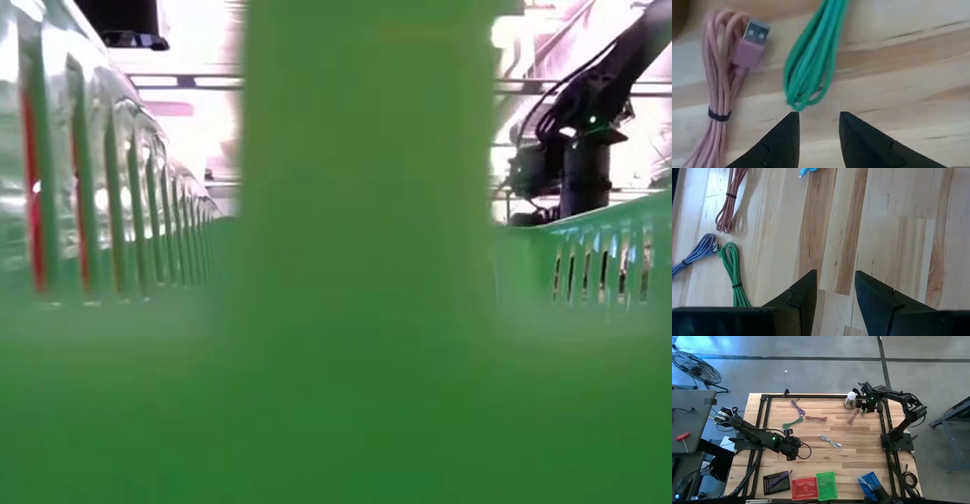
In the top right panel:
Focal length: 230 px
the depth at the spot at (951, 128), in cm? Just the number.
16.5
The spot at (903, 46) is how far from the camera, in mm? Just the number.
141
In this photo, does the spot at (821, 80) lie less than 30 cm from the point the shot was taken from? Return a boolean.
True
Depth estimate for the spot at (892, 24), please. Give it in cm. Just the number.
13.6
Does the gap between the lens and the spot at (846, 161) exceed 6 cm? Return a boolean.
True
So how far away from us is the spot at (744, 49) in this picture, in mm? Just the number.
127
